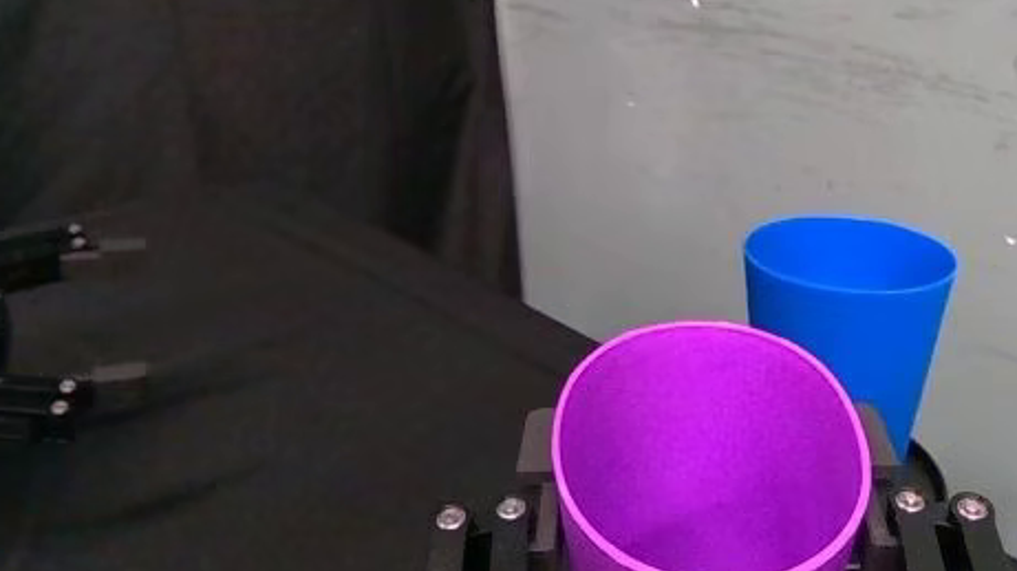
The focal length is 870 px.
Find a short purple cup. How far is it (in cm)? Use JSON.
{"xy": [704, 479], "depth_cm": 17.0}
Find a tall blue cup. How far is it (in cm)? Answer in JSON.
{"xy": [848, 314], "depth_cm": 23.6}
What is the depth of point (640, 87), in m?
0.89
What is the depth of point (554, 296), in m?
1.08
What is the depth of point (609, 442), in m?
0.16
